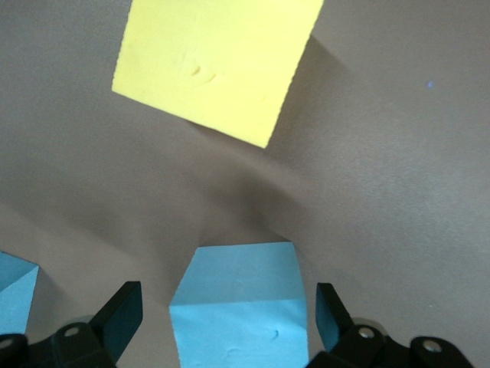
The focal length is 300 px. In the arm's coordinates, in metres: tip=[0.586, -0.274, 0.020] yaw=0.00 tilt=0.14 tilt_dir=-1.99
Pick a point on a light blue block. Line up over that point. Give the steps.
Light blue block: pixel (239, 303)
Where the gripper would land: (228, 299)
Gap right in the image ~ 0.009 m
Gap up in the image ~ 0.019 m
Image right, in the arm's axes = (cos(yaw), sin(yaw)) = (cos(0.00), sin(0.00)) = (1.000, 0.000)
Image up, in the arm's axes = (-sin(yaw), cos(yaw)) = (0.000, 1.000)
Move = gap right * image right + gap up * image up = 0.009 * (1.000, 0.000) + 0.019 * (0.000, 1.000) = (0.009, 0.019) m
Goal = tip + move = (0.586, -0.274) + (0.009, 0.019) = (0.595, -0.255) m
Distance to move = sqrt(0.009**2 + 0.019**2) = 0.021 m
Lined up before moving (within 0.02 m)? 0.021 >= 0.02, so no
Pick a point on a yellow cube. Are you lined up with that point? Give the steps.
Yellow cube: pixel (213, 63)
Where the gripper would land: (228, 299)
Gap right in the image ~ 0.003 m
Gap up in the image ~ 0.116 m
Image right, in the arm's axes = (cos(yaw), sin(yaw)) = (cos(0.00), sin(0.00)) = (1.000, 0.000)
Image up, in the arm's axes = (-sin(yaw), cos(yaw)) = (0.000, 1.000)
Move = gap right * image right + gap up * image up = 0.003 * (1.000, 0.000) + 0.116 * (0.000, 1.000) = (0.003, 0.116) m
Goal = tip + move = (0.586, -0.274) + (0.003, 0.116) = (0.589, -0.158) m
Distance to move = sqrt(0.003**2 + 0.116**2) = 0.116 m
Lined up (within 0.02 m)? 0.116 >= 0.02, so no
